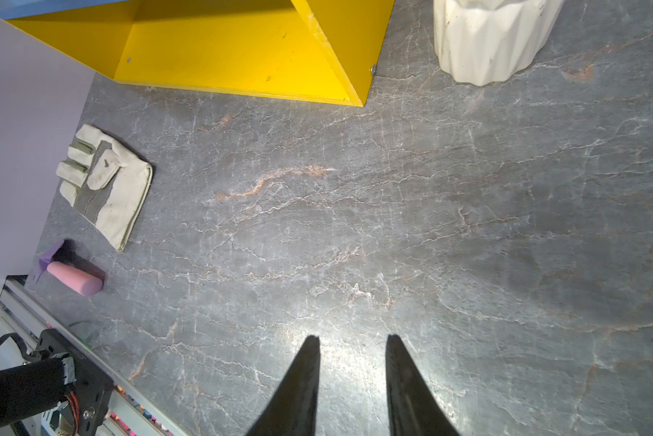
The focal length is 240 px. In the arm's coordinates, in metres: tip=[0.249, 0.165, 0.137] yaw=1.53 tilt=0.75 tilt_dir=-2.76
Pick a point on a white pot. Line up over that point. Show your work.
White pot: at (492, 35)
Spot straight below the gripper: (404, 306)
Error right in the image ≈ 0.077 m
Error up in the image ≈ 0.176 m
Image right, in the arm's axes = (cos(yaw), sin(yaw)) = (cos(1.53), sin(1.53)) = (0.041, 0.999)
Image up, in the arm's axes = (-sin(yaw), cos(yaw)) = (-0.999, 0.041)
Move = error right × image right + error up × image up = 0.077 × (0.041, 0.999) + 0.176 × (-0.999, 0.041) = (-0.173, 0.084) m
Target = tip + move = (0.249, 0.165) + (-0.173, 0.084) = (0.076, 0.249) m
Distance to move = √((-0.173)² + 0.084²) = 0.192 m
Lined up already (within 0.02 m)? 0.192 ≥ 0.02, so no
